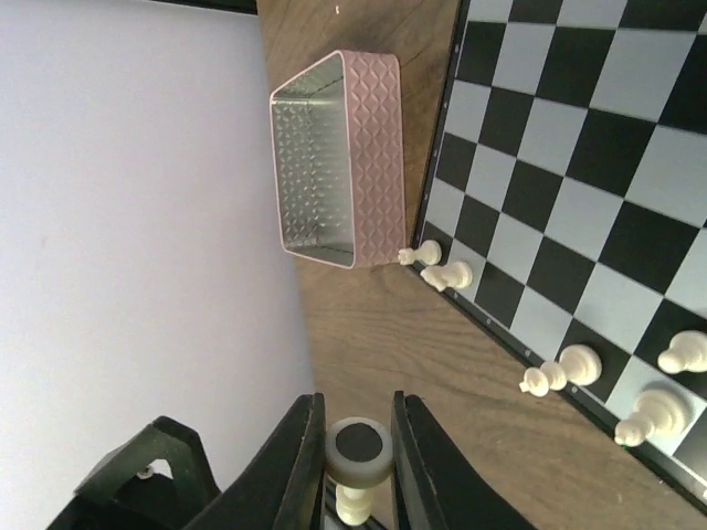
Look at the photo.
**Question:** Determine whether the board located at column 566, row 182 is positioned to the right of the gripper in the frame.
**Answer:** yes

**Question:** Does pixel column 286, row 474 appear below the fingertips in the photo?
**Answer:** yes

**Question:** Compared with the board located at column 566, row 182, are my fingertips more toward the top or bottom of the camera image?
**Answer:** bottom

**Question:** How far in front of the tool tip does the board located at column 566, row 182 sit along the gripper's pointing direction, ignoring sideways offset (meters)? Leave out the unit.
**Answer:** 0.139

